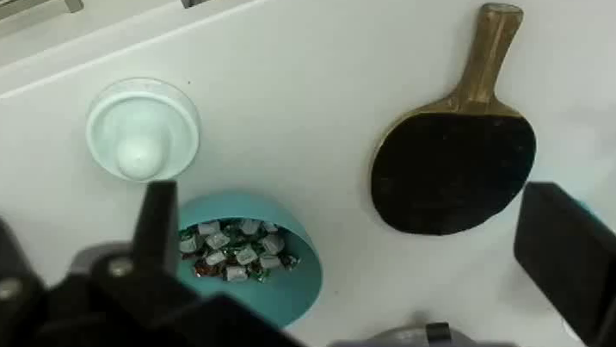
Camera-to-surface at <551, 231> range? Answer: 0.15m.
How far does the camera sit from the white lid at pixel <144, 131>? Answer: 0.52m.
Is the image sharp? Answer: No, the image is somewhat soft and blurry.
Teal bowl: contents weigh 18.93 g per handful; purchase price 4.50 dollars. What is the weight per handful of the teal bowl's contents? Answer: 18.93 g
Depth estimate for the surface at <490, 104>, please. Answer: 0.59m.
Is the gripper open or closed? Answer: The gripper is open.
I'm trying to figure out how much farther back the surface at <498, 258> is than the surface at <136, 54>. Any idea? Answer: 0.23m.
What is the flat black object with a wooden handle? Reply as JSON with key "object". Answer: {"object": "table tennis paddle"}
